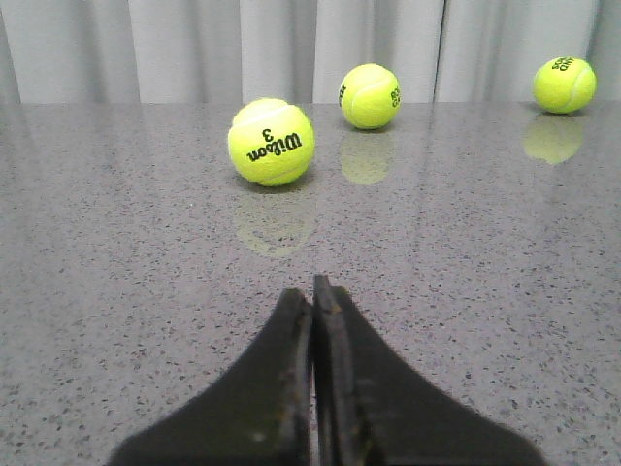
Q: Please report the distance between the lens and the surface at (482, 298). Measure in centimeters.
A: approximately 25.4cm
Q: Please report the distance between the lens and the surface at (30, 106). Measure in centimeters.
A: approximately 64.9cm
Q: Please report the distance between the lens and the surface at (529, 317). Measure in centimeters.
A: approximately 24.0cm
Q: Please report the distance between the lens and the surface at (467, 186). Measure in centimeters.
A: approximately 39.0cm
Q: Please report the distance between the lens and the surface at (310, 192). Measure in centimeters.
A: approximately 38.3cm
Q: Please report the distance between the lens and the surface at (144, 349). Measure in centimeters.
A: approximately 22.2cm
